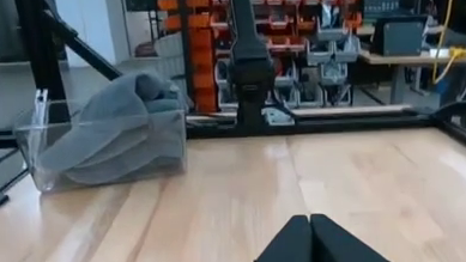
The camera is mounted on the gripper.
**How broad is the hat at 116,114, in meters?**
For the hat at 116,114, the width is 0.130 meters.

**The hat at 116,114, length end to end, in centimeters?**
The true length of the hat at 116,114, not its pixel size, is 21.3 centimeters.

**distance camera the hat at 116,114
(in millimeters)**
Relative to the camera, the hat at 116,114 sits at a depth of 527 millimeters.

